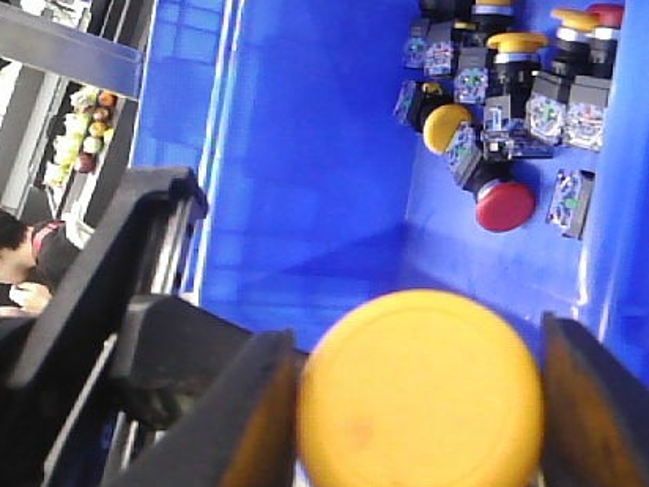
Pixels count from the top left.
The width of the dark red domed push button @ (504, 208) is 3.5 centimeters.
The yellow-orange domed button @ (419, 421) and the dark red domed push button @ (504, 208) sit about 38.1 centimeters from each other.
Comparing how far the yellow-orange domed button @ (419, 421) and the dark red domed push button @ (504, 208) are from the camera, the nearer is the yellow-orange domed button.
